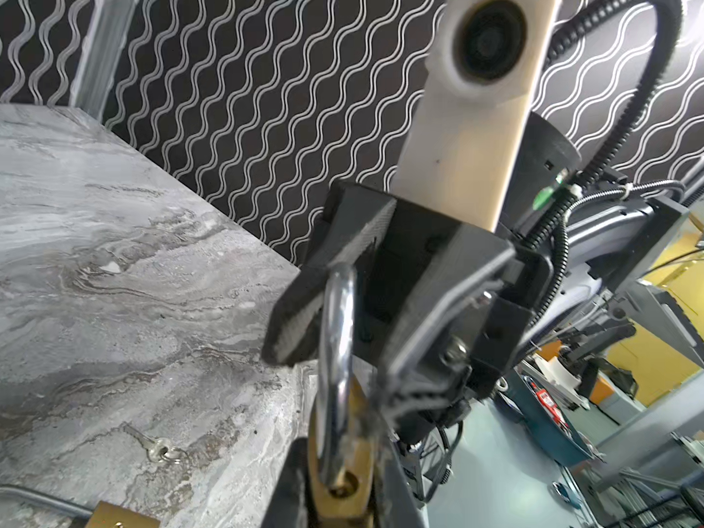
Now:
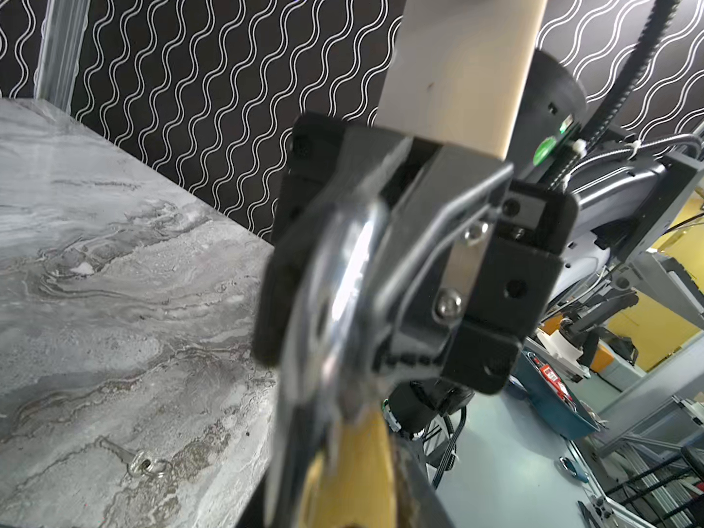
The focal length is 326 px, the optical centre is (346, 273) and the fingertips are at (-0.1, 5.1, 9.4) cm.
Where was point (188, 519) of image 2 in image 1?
[199, 505]
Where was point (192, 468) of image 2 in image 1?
[204, 459]
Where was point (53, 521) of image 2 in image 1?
[82, 495]
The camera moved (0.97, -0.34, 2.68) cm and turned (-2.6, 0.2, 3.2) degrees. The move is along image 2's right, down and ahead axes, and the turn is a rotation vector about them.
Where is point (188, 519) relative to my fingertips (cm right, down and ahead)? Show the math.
Same point in image 1: (199, 505)
Lens distortion: small
Corrected for the turn = (199, 505) rotated by (2.6, -0.2, -3.2) degrees = (215, 491)
Disparity in y = 491 − 519 = -28 px
Pixels from centre = 491 − 273 = 218 px
Depth = (focal length × move down − pixels from centre × move ahead) ÷ disparity = (326 × (-0.34) − 218 × 2.68) ÷ (-28) = (-110.84 − 584.24) ÷ (-28) = -695.08 ÷ (-28) = 24.8 cm
Right of the camera ≈ -12.0 cm
Down from the camera ≈ 17.5 cm
From the fingertips = (right, down, depth) − fingertips = (-12.0, 17.5, 24.8) − (-0.1, 5.1, 9.4) = (-11.9, 12.4, 15.4) cm
Between the fingers? no
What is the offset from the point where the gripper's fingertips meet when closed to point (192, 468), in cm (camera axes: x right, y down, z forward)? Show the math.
Same point in image 1: (204, 459)
Lens distortion: small
Corrected for the turn = (204, 459) rotated by (2.6, -0.2, -3.2) degrees = (216, 448)
Disparity in x = 216 − 192 = 24 px
Pixels from centre = 216 − 346 = -130 px
Depth = (focal length × move right − pixels from centre × move ahead) ÷ disparity = (326 × 0.97 − (-130) × 2.68) ÷ 24 = (316.22 − (-348.4)) ÷ 24 = 664.62 ÷ 24 = 27.7 cm
Right of the camera ≈ -13.1 cm
Down from the camera ≈ 15.5 cm
From the fingertips = (right, down, depth) − fingertips = (-13.1, 15.5, 27.7) − (-0.1, 5.1, 9.4) = (-13.0, 10.4, 18.3) cm
Between the fingers? no
